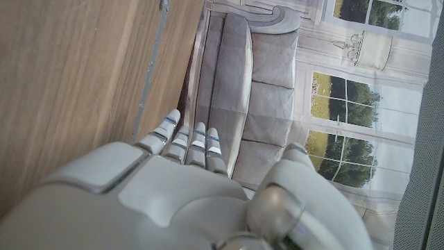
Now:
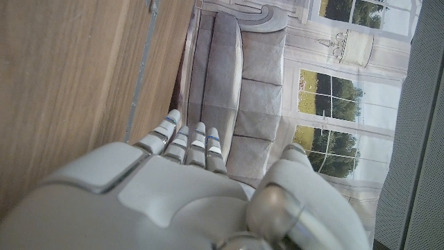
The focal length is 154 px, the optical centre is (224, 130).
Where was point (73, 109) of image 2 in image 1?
[75, 109]
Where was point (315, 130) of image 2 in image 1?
[329, 136]
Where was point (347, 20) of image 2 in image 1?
[363, 21]
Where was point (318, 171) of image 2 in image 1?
[332, 179]
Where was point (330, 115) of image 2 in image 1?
[345, 120]
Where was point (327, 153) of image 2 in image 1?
[342, 160]
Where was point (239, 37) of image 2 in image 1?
[249, 38]
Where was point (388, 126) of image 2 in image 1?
[408, 133]
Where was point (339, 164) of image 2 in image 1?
[355, 172]
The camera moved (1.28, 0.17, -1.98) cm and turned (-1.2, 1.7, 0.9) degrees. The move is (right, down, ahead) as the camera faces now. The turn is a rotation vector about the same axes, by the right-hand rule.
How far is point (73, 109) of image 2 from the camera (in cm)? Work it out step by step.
Match in image 1: (75, 109)
Lens distortion: small
Corrected for the turn = (75, 109) rotated by (1.2, -1.7, -0.9) degrees = (65, 107)
Disparity in x = 65 - 73 = -8 px, too small to triangulate
Depth by eye ~ 14.7 cm
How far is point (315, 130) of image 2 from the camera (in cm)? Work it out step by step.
Match in image 1: (329, 136)
Lens distortion: small
Corrected for the turn = (329, 136) rotated by (1.2, -1.7, -0.9) degrees = (322, 131)
Disparity in x = 322 - 315 = 7 px, too small to triangulate
Depth by eye ~ 55.3 cm
